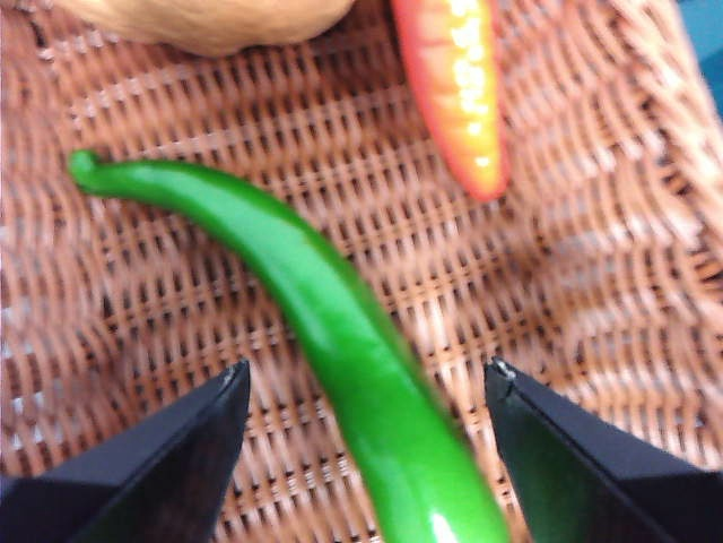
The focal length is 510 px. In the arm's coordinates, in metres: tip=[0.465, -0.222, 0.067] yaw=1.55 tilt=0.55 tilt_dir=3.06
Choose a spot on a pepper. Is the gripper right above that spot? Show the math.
Pepper: at (329, 334)
Spot straight below the gripper: (372, 394)
Gap right in the picture ≈ -0.011 m
Gap up in the picture ≈ 0.016 m
Picture right, in the arm's axes = (cos(yaw), sin(yaw)) = (cos(1.55), sin(1.55)) = (0.021, 1.000)
Picture up, in the arm's axes = (-sin(yaw), cos(yaw)) = (-1.000, 0.021)
Move = gap right × picture right + gap up × picture up = -0.011 × (0.021, 1.000) + 0.016 × (-1.000, 0.021) = (-0.016, -0.011) m
New position = tip + move = (0.465, -0.222) + (-0.016, -0.011) = (0.449, -0.233) m
Length of the move = √((-0.016)² + (-0.011)²) = 0.019 m
Lined up (within 0.02 m)? 0.019 < 0.02, so yes
